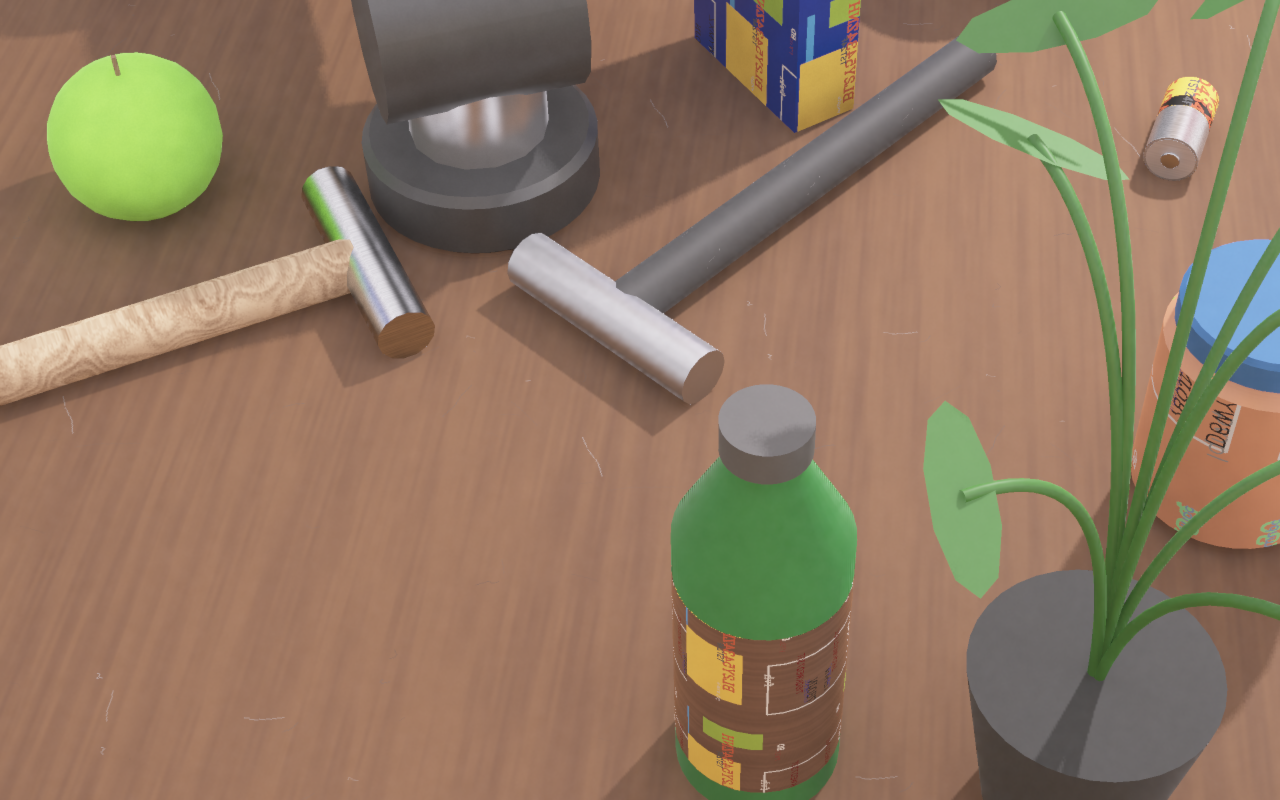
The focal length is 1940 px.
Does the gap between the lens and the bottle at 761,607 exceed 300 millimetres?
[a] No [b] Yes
b
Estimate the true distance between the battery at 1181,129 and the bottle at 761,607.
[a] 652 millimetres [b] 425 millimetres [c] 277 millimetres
b
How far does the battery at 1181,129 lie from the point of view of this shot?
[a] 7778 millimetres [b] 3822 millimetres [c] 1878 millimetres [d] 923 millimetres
d
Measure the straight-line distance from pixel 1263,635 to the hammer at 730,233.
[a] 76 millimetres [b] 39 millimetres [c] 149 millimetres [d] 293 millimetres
d
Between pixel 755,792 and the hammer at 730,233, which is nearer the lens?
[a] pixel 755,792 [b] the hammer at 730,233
a
